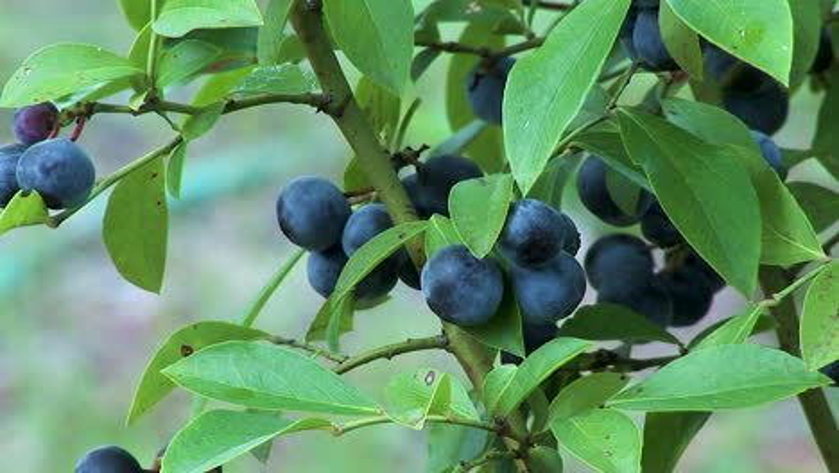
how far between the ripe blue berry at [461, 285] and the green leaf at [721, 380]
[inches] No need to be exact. about 2 in
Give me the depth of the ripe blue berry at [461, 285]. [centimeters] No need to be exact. about 42 cm
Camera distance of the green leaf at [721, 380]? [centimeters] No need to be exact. about 40 cm
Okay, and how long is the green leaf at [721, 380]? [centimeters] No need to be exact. about 4 cm
